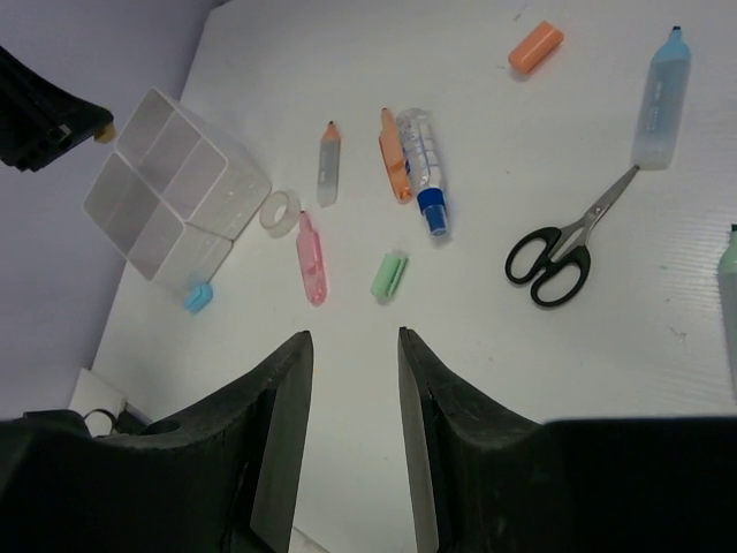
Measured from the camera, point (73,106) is forty-three centimetres away.
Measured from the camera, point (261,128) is sixty-three centimetres away.
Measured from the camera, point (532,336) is thirty-three centimetres away.
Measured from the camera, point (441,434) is seven centimetres away.
